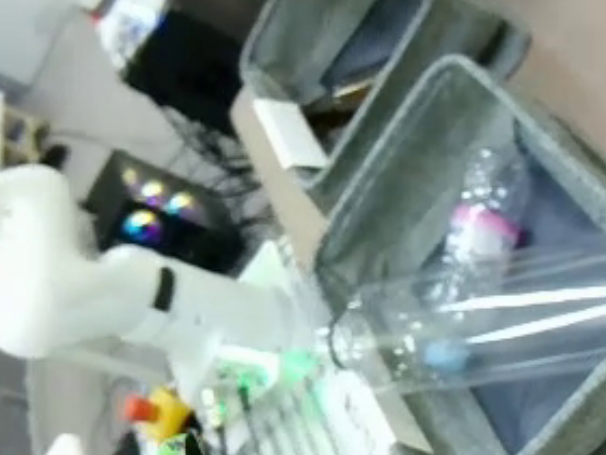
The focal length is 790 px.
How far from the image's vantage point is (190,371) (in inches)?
37.53

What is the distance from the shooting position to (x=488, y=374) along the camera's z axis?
0.589 meters

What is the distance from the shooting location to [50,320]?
810 millimetres

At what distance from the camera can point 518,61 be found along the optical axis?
2.496 ft

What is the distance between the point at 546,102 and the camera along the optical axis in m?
0.707

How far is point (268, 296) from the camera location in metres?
0.965

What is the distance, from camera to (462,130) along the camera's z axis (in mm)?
676

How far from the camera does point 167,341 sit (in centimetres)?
91.2

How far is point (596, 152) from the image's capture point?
0.622 meters
